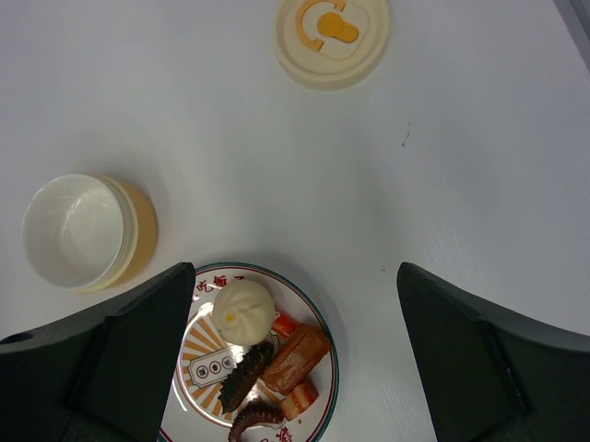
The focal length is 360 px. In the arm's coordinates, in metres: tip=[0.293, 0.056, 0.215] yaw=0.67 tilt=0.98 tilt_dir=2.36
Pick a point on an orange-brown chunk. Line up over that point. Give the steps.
Orange-brown chunk: pixel (297, 357)
Spot straight below the gripper: (334, 266)
Error right in the image ≈ -0.032 m
Error up in the image ≈ -0.081 m
Image right, in the arm's axes = (cos(yaw), sin(yaw)) = (cos(0.67), sin(0.67)) = (0.784, 0.621)
Image up, in the arm's axes = (-sin(yaw), cos(yaw)) = (-0.621, 0.784)
Move = error right × image right + error up × image up = -0.032 × (0.784, 0.621) + (-0.081) × (-0.621, 0.784) = (0.025, -0.083) m
Target = tip + move = (0.293, 0.056) + (0.025, -0.083) = (0.318, -0.027) m
Length of the move = √(0.025² + (-0.083)²) = 0.087 m
Lined up before the move (within 0.02 m)? 0.087 ≥ 0.02, so no
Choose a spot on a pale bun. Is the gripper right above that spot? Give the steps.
Pale bun: pixel (241, 310)
Spot straight below the gripper: (334, 266)
Error right in the image ≈ -0.075 m
Error up in the image ≈ -0.037 m
Image right, in the arm's axes = (cos(yaw), sin(yaw)) = (cos(0.67), sin(0.67)) = (0.784, 0.621)
Image up, in the arm's axes = (-sin(yaw), cos(yaw)) = (-0.621, 0.784)
Move = error right × image right + error up × image up = -0.075 × (0.784, 0.621) + (-0.037) × (-0.621, 0.784) = (-0.036, -0.076) m
Target = tip + move = (0.293, 0.056) + (-0.036, -0.076) = (0.257, -0.020) m
Length of the move = √((-0.036)² + (-0.076)²) = 0.084 m
Lined up (within 0.02 m)? 0.084 ≥ 0.02, so no
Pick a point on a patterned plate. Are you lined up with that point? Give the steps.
Patterned plate: pixel (334, 367)
Spot straight below the gripper: (334, 266)
Error right in the image ≈ 0.000 m
Error up in the image ≈ -0.090 m
Image right, in the arm's axes = (cos(yaw), sin(yaw)) = (cos(0.67), sin(0.67)) = (0.784, 0.621)
Image up, in the arm's axes = (-sin(yaw), cos(yaw)) = (-0.621, 0.784)
Move = error right × image right + error up × image up = 0.000 × (0.784, 0.621) + (-0.090) × (-0.621, 0.784) = (0.056, -0.071) m
Target = tip + move = (0.293, 0.056) + (0.056, -0.071) = (0.349, -0.015) m
Length of the move = √(0.056² + (-0.071)²) = 0.090 m
Lined up (within 0.02 m)? 0.090 ≥ 0.02, so no
